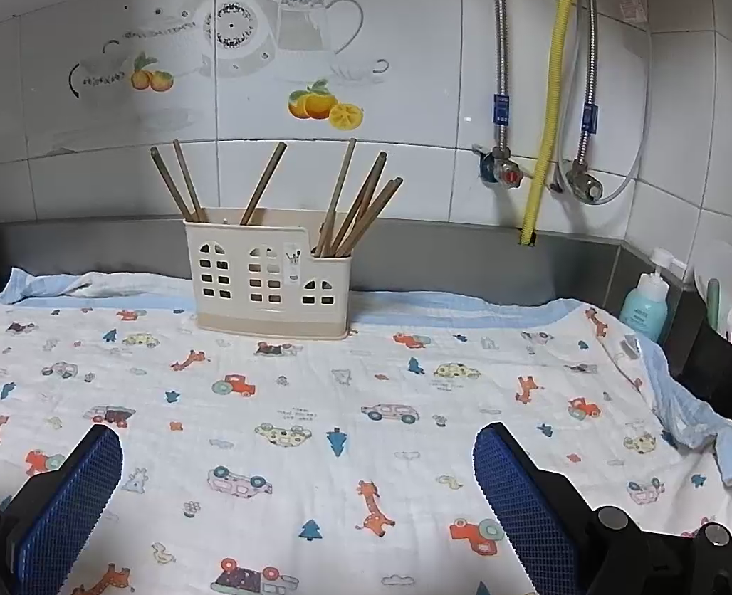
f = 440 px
Question: Depth estimate for the spot at (x=282, y=113), please. Give it in metres. Answer in a sentence.
Answer: Its depth is about 0.546 metres.

Question: Find the distance between the spot at (x=343, y=431) and the spot at (x=123, y=519). Give it in metres. Tell me briefly.
Answer: Approximately 0.210 metres.

Question: how far away is the spot at (x=343, y=431) from the camera in this shot
Give it in metres. Tell me briefly.
Answer: Roughly 0.392 metres.

Question: Between the spot at (x=66, y=248) and the spot at (x=275, y=14), which is further from where the shot was taken? Answer in a sentence.
Answer: The more distant is the spot at (x=66, y=248).

Question: how far is it the spot at (x=275, y=14) to the spot at (x=411, y=225)
Give it in metres. Answer in a sentence.
Answer: I'd say 0.345 metres.

Question: how far away is the spot at (x=483, y=539) from the camera in this shot
Give it in metres. Tell me briefly.
Answer: Around 0.292 metres.

Question: From this vantage point, how far off is the spot at (x=123, y=519) in metres? Answer in a sentence.
Answer: It's about 0.268 metres away.

